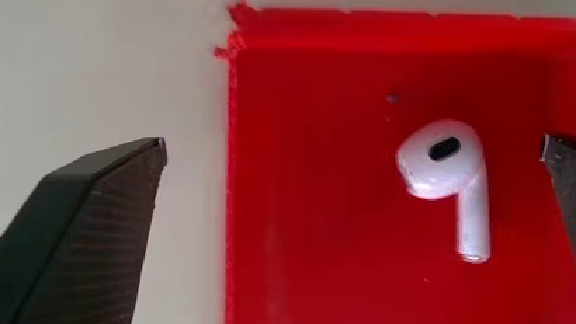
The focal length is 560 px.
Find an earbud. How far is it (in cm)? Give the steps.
Pixel: (441, 157)
Endpoints: (427, 127), (485, 260)
Apparent size = √((485 - 427)² + (260 - 127)²) = 145 px
Real size ≈ 3.2 cm
Depth = focal length · real size / apparent size = 560 · 3.2 / 145 = 12.4 cm
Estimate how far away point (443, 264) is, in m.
0.125
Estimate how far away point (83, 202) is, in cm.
7.0
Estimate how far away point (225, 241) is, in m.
0.115
